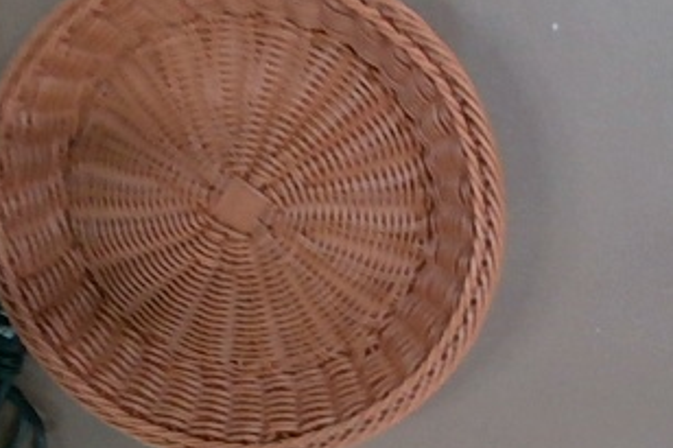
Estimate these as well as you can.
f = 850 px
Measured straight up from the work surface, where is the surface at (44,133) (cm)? It's 3.2 centimeters up.
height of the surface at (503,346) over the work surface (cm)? Its height is 0.0 centimeters.
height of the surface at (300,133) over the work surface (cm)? Its height is 1.8 centimeters.
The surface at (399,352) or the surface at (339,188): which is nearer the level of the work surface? It's the surface at (339,188).
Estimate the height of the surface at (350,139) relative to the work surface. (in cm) Its height is 1.6 centimeters.
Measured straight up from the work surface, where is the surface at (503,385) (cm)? It's 0.0 centimeters up.
